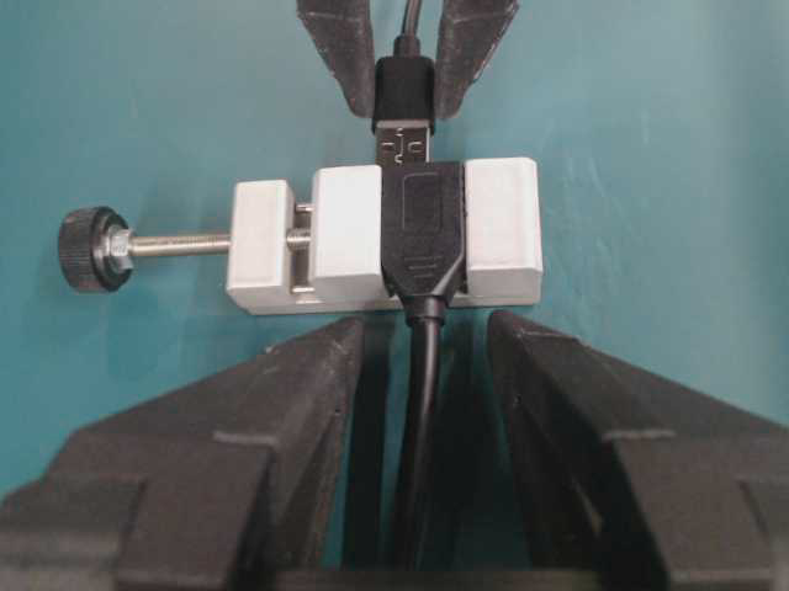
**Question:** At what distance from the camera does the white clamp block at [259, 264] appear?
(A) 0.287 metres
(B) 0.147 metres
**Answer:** (B)

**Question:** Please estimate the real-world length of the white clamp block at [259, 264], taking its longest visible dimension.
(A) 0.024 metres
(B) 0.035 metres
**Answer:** (A)

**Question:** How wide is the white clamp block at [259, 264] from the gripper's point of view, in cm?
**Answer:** 1.1 centimetres

